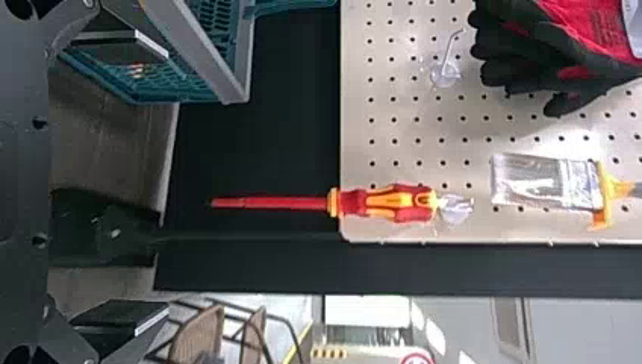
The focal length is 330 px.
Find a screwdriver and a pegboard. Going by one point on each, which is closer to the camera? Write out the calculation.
Screwdriver: pixel (400, 202), depth ≈ 29.4 cm
Pegboard: pixel (424, 134), depth ≈ 41.4 cm
Depths: 29.4 < 41.4
Closer: screwdriver
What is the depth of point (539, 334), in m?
2.520
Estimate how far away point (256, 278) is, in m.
0.428
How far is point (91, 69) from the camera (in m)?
0.338
